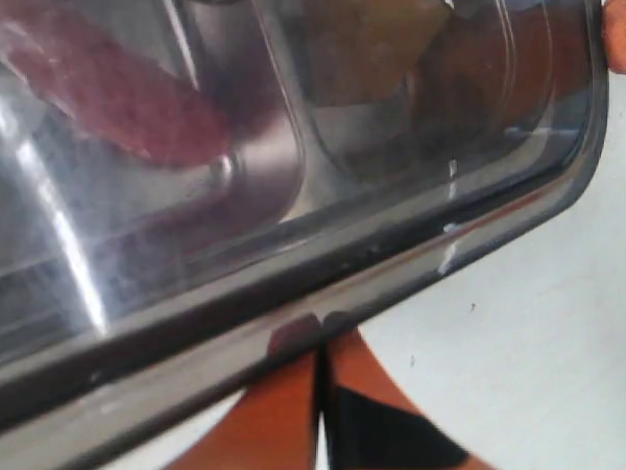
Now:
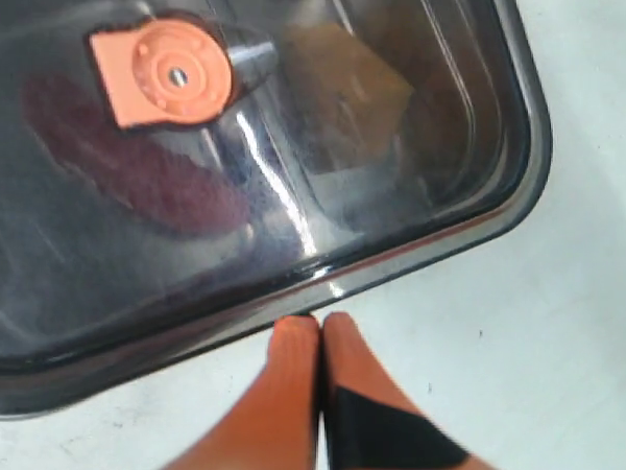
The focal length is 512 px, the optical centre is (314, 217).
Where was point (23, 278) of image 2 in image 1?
out of view
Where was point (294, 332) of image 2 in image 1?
moved
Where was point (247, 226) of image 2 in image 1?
[224, 157]
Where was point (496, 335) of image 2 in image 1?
[489, 315]
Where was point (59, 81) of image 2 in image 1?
out of view
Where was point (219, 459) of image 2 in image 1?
on the gripper
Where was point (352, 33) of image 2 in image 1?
out of view
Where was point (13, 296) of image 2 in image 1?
out of view
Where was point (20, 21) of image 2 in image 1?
out of view
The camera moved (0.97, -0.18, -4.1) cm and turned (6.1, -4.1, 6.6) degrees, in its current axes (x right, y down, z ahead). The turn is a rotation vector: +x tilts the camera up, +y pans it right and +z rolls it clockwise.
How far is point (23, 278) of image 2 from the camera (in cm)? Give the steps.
Same point in image 1: out of view, so can't triangulate
Depth by eye ≈ 19.5 cm
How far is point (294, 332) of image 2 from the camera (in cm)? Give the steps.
Same point in image 1: it moved, so can't triangulate
Depth by eye ≈ 10.4 cm
